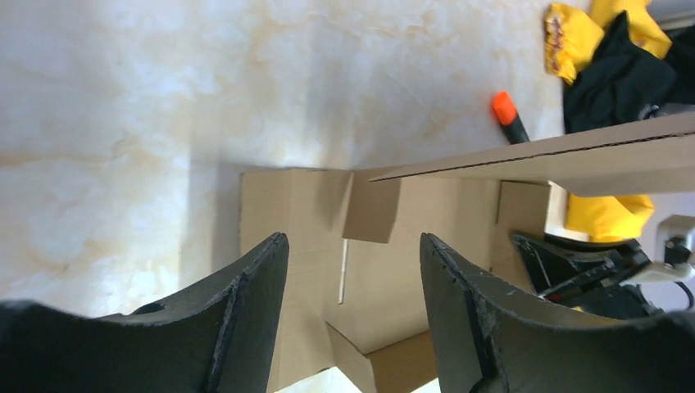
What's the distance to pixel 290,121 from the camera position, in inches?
Somewhere near 10.2in.
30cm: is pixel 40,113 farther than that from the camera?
no
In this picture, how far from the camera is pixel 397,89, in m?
The camera is 0.323m from pixel 397,89.
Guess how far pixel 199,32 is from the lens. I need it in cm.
Around 21.2cm.
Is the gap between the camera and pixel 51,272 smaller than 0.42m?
yes
